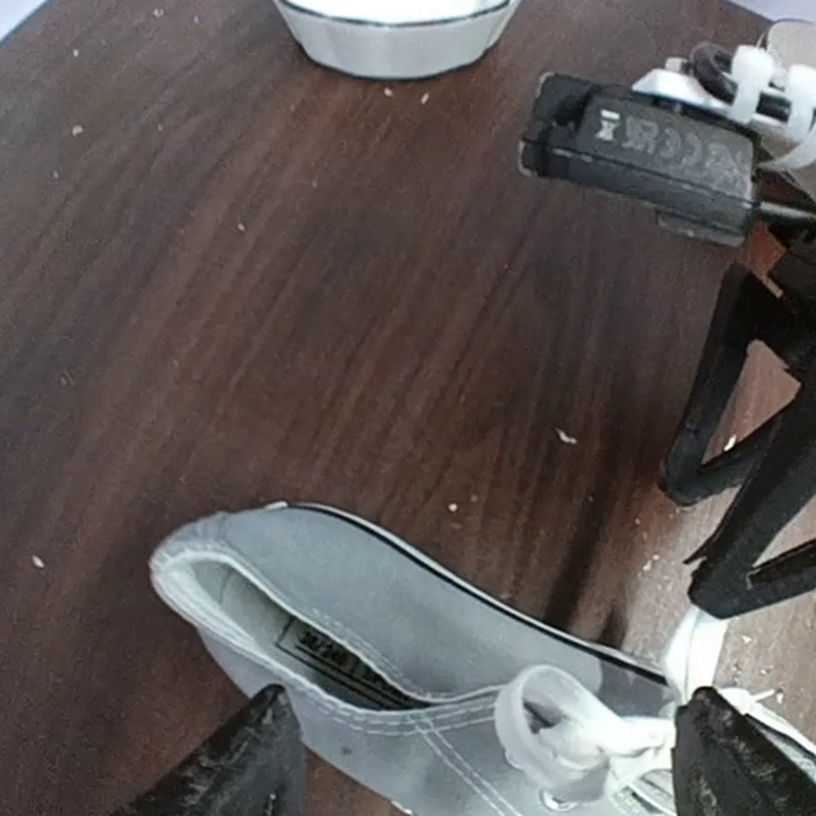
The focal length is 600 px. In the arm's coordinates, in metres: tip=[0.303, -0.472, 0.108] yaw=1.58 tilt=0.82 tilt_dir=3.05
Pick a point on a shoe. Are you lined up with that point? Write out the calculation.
Shoe: at (472, 714)
Going straight down, the gripper lands at: (468, 702)
Offset right in the picture ≈ 0.001 m
Offset up in the picture ≈ -0.002 m
Picture right, in the arm's axes = (cos(yaw), sin(yaw)) = (cos(1.58), sin(1.58)) = (-0.009, 1.000)
Picture up, in the arm's axes = (-sin(yaw), cos(yaw)) = (-1.000, -0.009)
Move = offset right · picture right + offset up · picture up = 0.001 · (-0.009, 1.000) + (-0.002) · (-1.000, -0.009) = (0.002, 0.001) m
Target = tip + move = (0.303, -0.472) + (0.002, 0.001) = (0.305, -0.471) m
Distance to move = √(0.002² + 0.001²) = 0.002 m
Lined up (within 0.02 m)? 0.002 < 0.02, so yes
